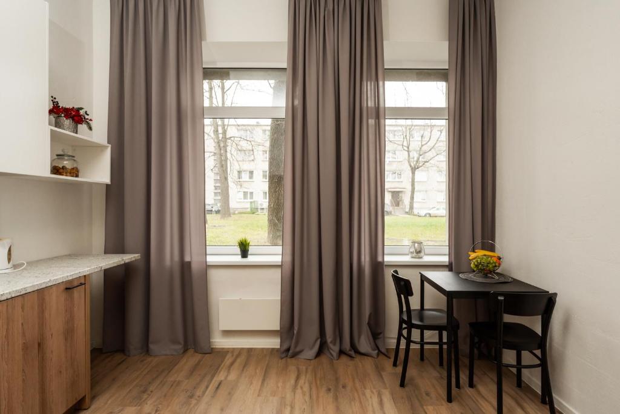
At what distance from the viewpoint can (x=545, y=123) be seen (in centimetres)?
225

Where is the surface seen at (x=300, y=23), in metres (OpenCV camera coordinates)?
(-0.08, -1.49, 2.81)

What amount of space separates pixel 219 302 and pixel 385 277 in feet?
4.77

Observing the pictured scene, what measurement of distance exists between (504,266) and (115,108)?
3.39 m

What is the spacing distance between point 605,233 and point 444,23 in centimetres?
211

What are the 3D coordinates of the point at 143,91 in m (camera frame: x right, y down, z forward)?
(-1.36, -0.94, 2.81)

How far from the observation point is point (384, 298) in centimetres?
290

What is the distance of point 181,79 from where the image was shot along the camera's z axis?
2854 mm

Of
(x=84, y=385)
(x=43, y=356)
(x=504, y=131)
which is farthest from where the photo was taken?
(x=504, y=131)

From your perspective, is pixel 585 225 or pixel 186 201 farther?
pixel 186 201

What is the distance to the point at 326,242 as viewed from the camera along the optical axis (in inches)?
110

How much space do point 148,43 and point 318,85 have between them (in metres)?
1.46

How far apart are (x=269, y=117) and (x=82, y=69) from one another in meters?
1.58

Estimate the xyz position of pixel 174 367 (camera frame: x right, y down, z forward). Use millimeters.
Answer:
(-1030, 1216, 2613)

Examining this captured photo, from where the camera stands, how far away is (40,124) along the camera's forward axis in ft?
6.44

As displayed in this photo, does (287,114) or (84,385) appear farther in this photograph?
(287,114)

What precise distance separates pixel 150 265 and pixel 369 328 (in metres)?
1.88

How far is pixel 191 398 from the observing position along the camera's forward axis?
7.21 feet

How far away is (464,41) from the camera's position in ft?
9.34

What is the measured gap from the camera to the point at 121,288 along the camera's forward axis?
289 centimetres

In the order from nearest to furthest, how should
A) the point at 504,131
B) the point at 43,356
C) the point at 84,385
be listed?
the point at 43,356 < the point at 84,385 < the point at 504,131

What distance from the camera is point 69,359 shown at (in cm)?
195
